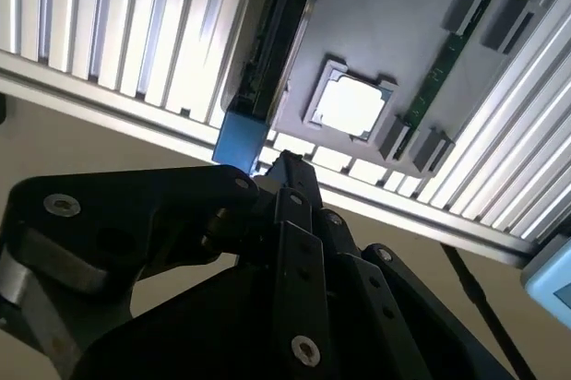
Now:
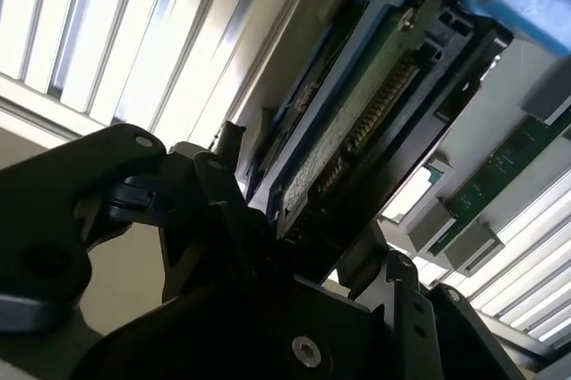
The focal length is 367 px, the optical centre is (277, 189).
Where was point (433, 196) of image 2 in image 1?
[388, 113]
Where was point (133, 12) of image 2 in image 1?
[140, 7]
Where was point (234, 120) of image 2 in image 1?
[225, 77]
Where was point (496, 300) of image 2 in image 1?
[473, 203]
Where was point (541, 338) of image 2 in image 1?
[522, 236]
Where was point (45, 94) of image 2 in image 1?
[87, 81]
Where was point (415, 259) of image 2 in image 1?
[393, 174]
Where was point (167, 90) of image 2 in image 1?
[173, 62]
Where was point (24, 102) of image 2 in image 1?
[72, 90]
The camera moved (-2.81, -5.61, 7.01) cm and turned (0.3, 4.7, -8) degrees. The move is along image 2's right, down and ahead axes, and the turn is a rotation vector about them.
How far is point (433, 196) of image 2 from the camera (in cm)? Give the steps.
In image 1: (388, 113)
Lens distortion: small
Corrected for the turn = (388, 113) rotated by (-0.3, -4.7, 8) degrees = (365, 130)
Disparity in x = 365 - 433 = -68 px
Pixels from centre = 365 - 277 = 88 px
Depth = (focal length · move right - pixels from centre · move ahead) / disparity = (367 · (-2.81) - 88 · 7.01) / (-68) = (-1031.27 - 616.88) / (-68) = -1648.15 / (-68) = 24.2 cm
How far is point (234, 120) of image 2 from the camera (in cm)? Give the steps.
In image 1: (225, 77)
Lens distortion: small
Corrected for the turn = (225, 77) rotated by (-0.3, -4.7, 8) degrees = (210, 69)
Disparity in y = 69 - 120 = -51 px
Pixels from centre = 69 - 189 = -120 px
Depth = (focal length · move down - pixels from centre · move ahead) / disparity = (367 · (-5.61) - (-120) · 7.01) / (-51) = (-2058.87 - (-841.2)) / (-51) = -1217.67 / (-51) = 23.9 cm
